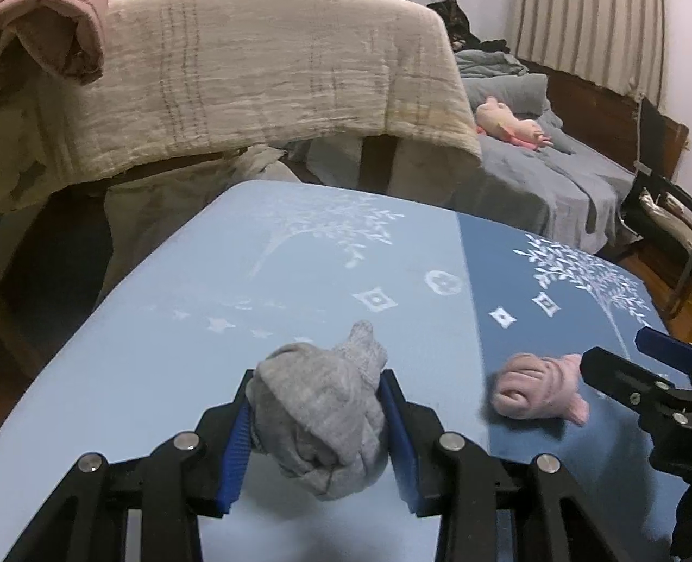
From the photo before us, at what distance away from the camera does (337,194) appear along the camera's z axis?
0.38 m

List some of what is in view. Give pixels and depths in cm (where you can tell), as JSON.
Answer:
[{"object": "balled grey sock", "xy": [323, 415], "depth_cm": 8.1}, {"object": "black chair", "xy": [671, 214]}, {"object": "table", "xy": [186, 322], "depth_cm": 20.8}]

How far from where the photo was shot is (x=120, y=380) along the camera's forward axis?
16.4 centimetres

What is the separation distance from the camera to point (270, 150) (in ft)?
6.59

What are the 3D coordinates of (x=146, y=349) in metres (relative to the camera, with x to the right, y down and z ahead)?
(-0.128, 0.044, 0.185)

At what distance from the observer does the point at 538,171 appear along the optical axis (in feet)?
2.67

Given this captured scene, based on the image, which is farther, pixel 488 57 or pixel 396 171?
pixel 488 57

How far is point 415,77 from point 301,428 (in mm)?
592

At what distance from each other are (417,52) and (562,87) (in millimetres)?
2611

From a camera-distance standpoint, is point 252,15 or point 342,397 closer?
point 342,397

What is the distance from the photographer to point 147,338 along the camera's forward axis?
0.633ft

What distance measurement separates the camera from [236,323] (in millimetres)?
212

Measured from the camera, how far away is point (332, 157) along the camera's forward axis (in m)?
1.57

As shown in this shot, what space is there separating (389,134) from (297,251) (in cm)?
38.9

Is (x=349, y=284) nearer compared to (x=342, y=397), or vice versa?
(x=342, y=397)

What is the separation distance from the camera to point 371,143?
2.102 feet

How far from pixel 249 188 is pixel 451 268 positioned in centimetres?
25.4

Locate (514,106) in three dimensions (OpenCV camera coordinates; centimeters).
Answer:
(83.4, -85.6, 132.6)
